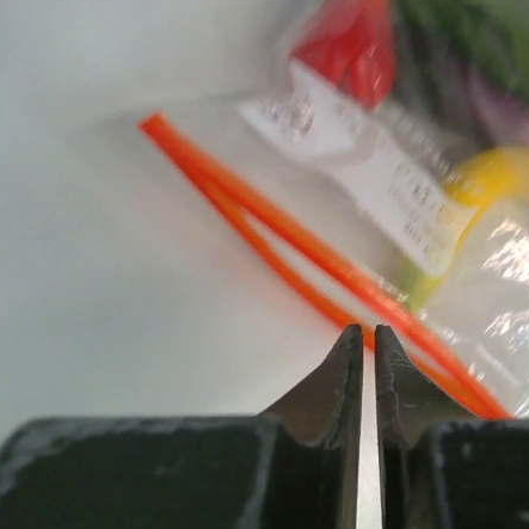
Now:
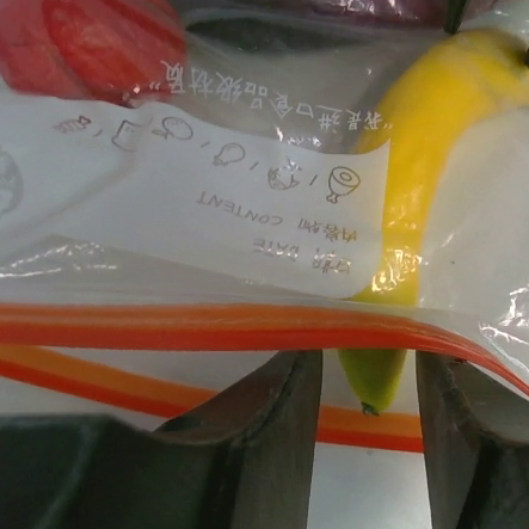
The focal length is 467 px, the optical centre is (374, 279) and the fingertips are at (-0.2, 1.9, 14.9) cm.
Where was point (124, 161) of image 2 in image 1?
[354, 146]
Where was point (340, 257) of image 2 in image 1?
[436, 255]
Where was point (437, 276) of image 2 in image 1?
[467, 285]
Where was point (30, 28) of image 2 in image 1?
[345, 46]
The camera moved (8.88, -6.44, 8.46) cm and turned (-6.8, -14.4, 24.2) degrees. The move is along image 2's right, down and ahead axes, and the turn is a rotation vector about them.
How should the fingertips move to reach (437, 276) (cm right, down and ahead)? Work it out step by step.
Same point in image 1: (467, 285)
Lens distortion: small
Without the rotation = (467, 285) rotated by (6.8, 14.4, -24.2) degrees = (578, 160)
Parallax in x = 578 - 437 = 141 px
Pixels from centre = 578 - 374 = 204 px
Depth = (focal length * move right - pixels from centre * move ahead) / parallax = (467 * 8.88 - 204 * 8.46) / 141 = (4146.96 - 1725.84) / 141 = 2421.12 / 141 = 17.2 cm
Right of the camera = (x - centre x) * depth / focal length = (437 - 374) * 17.2 / 467 = 2.3 cm
Down from the camera = (y - centre y) * depth / focal length = (276 - 279) * 17.2 / 467 = -0.1 cm
From the fingertips = (right, down, depth) - fingertips = (2.3, -0.1, 17.2) - (-0.2, 1.9, 14.9) = (2.5, -2.0, 2.3) cm
Would the fingertips close on that exact spot? no
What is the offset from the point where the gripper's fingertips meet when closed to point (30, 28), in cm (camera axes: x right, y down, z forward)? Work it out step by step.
Same point in image 1: (345, 46)
Lens distortion: small
Without the rotation = (345, 46) rotated by (6.8, 14.4, -24.2) degrees = (351, -13)
Parallax in x = 351 - 30 = 321 px
Pixels from centre = 351 - 374 = -23 px
Depth = (focal length * move right - pixels from centre * move ahead) / parallax = (467 * 8.88 - (-23) * 8.46) / 321 = (4146.96 - (-194.58)) / 321 = 4341.54 / 321 = 13.5 cm
Right of the camera: about -10.1 cm
Down from the camera: about -7.4 cm
From the fingertips = (right, down, depth) - fingertips = (-10.1, -7.4, 13.5) - (-0.2, 1.9, 14.9) = (-9.9, -9.3, -1.4) cm
Would the fingertips close on that exact spot? no
